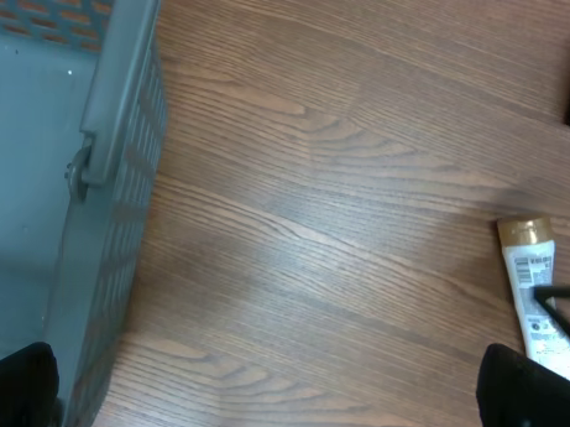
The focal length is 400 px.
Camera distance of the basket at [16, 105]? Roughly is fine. Depth: 405 mm.
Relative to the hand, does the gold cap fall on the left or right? The gold cap? right.
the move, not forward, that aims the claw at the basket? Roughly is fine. Slide 249 mm left and 2 mm up.
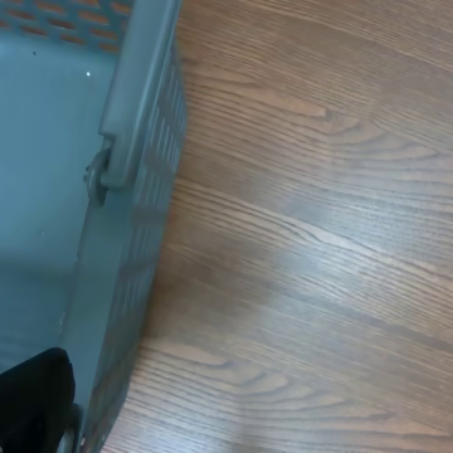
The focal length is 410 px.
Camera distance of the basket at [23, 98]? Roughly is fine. Depth: 405 mm.
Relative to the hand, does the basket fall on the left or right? The basket? left.
